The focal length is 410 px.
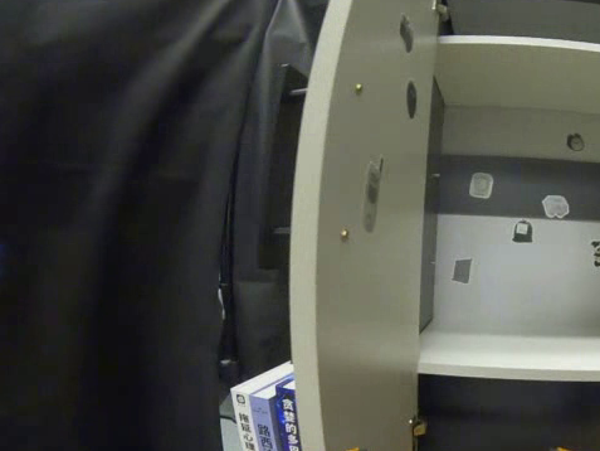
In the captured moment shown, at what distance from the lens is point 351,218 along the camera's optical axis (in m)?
0.232

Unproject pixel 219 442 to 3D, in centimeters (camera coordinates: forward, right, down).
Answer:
(74.6, -21.7, 49.7)

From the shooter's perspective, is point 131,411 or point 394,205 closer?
point 394,205

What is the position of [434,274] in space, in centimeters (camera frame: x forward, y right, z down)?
(65.8, 23.0, 9.4)

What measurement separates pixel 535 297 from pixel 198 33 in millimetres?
875

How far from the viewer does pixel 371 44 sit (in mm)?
241

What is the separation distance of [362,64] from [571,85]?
444 mm

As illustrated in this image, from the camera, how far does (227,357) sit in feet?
2.622

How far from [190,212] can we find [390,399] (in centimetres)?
58.1

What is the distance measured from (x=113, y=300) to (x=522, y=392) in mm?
737

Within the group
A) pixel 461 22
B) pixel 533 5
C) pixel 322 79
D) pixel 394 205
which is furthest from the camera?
pixel 461 22

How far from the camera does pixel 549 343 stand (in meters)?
0.445

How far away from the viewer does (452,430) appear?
20.58 inches

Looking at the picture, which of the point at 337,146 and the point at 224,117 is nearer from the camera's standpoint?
the point at 337,146

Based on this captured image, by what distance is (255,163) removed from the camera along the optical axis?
2.731 feet

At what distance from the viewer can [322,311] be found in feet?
0.643

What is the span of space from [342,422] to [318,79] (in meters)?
0.215

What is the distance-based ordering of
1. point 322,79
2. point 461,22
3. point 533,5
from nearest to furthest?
point 322,79 < point 533,5 < point 461,22

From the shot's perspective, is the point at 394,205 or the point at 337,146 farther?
the point at 394,205

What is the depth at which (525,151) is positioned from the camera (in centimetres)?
60.1

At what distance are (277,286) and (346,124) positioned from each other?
0.630 meters

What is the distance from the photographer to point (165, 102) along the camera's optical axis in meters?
0.704

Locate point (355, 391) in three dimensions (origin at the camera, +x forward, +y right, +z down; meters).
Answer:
(0.230, 0.029, 0.116)
